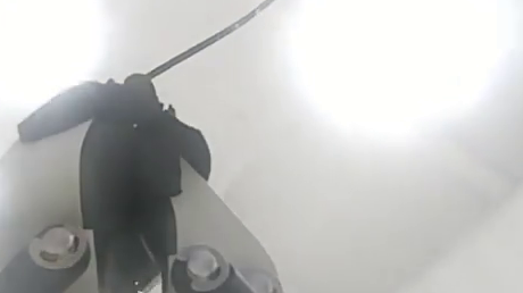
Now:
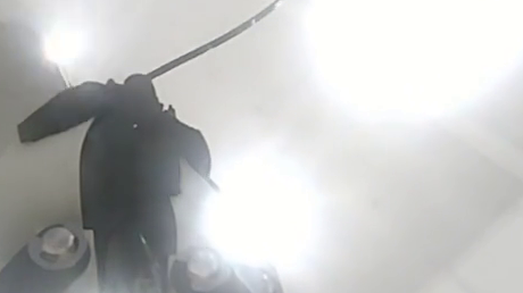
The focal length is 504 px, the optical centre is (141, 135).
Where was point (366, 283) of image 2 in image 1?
[337, 292]
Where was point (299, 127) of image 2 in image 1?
[278, 136]
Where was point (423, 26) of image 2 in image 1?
[402, 42]
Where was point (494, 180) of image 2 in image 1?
[464, 196]
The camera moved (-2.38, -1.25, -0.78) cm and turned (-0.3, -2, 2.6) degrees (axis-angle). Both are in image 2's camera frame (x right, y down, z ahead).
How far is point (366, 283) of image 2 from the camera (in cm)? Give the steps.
Match in image 1: (337, 292)
Lens distortion: small
Corrected for the turn = (337, 292) rotated by (0.3, 2, -2.6) degrees = (364, 282)
Disparity in x = 364 - 366 = -2 px, too small to triangulate
Depth ≈ 546.7 cm
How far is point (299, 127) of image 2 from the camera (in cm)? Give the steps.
Match in image 1: (278, 136)
Lens distortion: small
Corrected for the turn = (278, 136) rotated by (0.3, 2, -2.6) degrees = (297, 127)
Disparity in x = 297 - 299 = -2 px, too small to triangulate
Depth ≈ 530.5 cm
